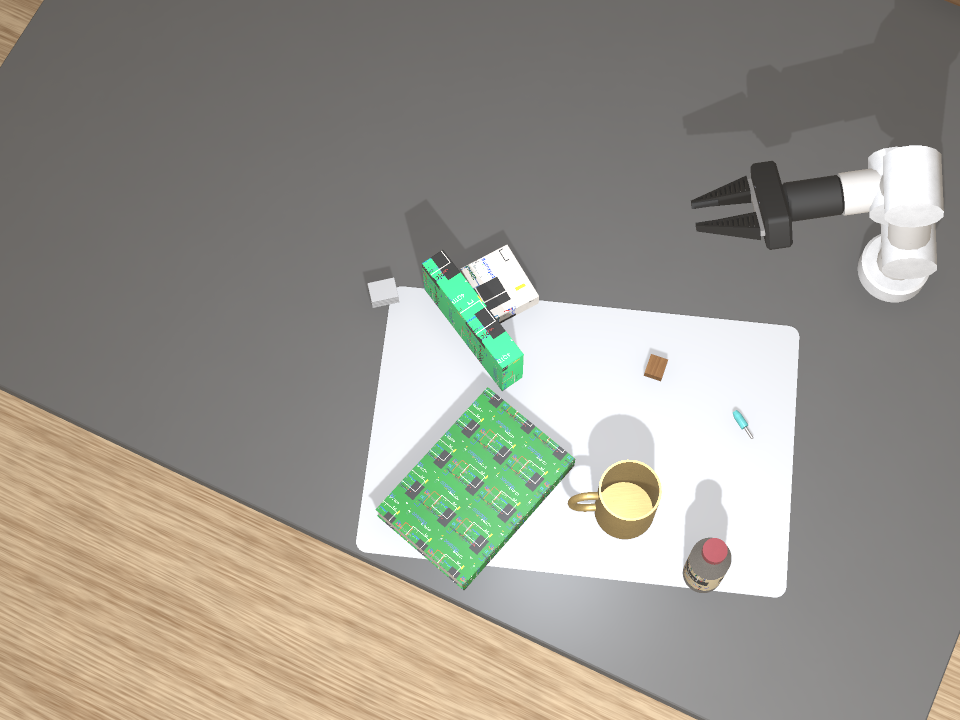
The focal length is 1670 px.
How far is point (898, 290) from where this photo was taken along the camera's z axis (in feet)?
7.29

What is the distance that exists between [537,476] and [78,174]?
776 millimetres

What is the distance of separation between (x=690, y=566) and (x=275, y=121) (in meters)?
0.86

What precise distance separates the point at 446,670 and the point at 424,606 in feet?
0.38

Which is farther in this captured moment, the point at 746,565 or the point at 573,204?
the point at 573,204

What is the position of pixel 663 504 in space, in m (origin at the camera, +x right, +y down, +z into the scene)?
(0.237, 0.187, 2.159)

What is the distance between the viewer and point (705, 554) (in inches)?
78.88

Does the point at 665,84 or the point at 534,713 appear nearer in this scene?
the point at 665,84

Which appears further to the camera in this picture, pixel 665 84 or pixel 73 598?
pixel 73 598

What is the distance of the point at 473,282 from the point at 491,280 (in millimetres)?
24

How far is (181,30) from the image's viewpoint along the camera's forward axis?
240.3 cm

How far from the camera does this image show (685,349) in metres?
2.23

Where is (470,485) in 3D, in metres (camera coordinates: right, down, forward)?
(-0.012, 0.160, 2.135)

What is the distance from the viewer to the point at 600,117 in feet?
7.71

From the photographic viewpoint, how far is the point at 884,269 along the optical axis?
2.17 m

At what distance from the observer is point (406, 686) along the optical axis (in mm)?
2797

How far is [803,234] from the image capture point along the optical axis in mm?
2287
